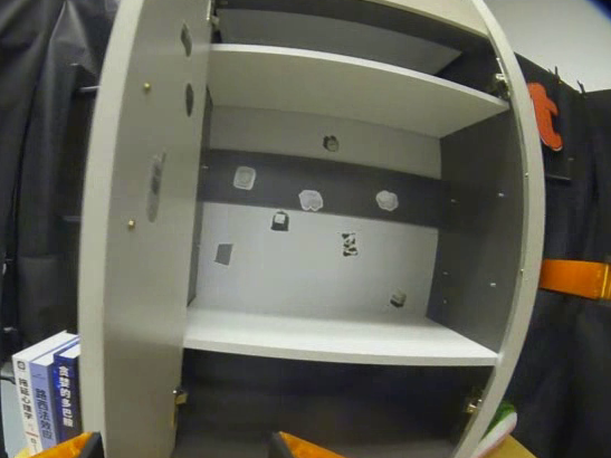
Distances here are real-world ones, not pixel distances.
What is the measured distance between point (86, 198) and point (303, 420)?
550 millimetres

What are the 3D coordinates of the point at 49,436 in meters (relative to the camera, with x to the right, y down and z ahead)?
(-0.363, 0.352, 0.343)

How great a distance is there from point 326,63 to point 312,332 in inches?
17.55

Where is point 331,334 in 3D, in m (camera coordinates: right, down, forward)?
(0.043, 0.171, 0.504)

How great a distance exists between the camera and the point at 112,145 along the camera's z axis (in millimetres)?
145

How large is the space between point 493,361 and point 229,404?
0.447 meters

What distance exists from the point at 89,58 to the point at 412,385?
1.143 m

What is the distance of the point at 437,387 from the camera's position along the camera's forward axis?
0.578 metres

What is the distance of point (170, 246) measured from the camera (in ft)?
0.895

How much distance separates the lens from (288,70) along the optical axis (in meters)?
0.512

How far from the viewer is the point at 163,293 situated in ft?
0.843

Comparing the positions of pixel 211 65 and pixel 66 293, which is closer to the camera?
pixel 211 65

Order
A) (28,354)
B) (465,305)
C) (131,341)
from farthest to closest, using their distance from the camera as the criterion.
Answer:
(465,305)
(28,354)
(131,341)

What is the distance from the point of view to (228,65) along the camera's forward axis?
0.492m

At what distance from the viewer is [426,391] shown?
612 mm

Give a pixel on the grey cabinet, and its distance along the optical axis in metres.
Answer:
[339, 335], 0.496 metres

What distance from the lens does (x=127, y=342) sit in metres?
0.177

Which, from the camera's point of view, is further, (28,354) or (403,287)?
(403,287)
